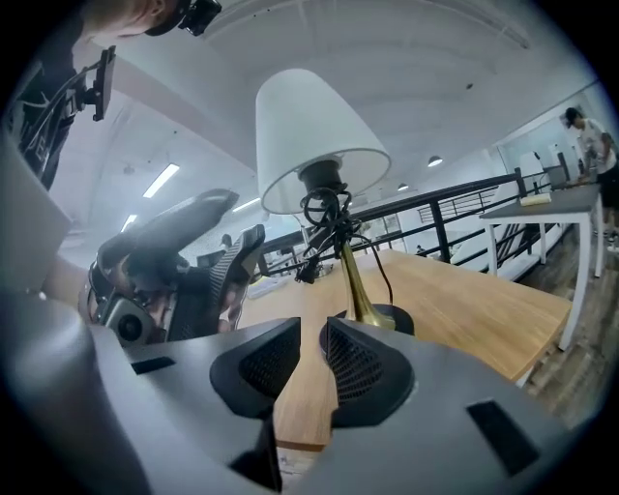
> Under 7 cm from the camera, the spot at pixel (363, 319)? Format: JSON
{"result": false}
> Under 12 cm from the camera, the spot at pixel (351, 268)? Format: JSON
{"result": false}
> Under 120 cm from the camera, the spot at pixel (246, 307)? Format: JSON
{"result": true}
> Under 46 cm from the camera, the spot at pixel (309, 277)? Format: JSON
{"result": true}
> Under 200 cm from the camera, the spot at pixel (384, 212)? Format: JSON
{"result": true}
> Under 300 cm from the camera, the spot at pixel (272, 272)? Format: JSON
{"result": true}
